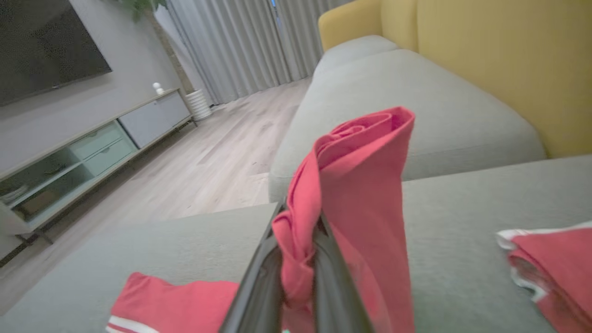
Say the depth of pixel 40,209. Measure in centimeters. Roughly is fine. Around 151 cm.
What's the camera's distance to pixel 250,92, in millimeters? Around 3659 mm.
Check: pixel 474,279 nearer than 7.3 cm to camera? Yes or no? No.
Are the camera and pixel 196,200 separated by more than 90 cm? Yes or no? Yes.
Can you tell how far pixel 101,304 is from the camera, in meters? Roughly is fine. Around 0.30 m.
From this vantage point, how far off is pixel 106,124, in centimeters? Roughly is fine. Around 188 cm.
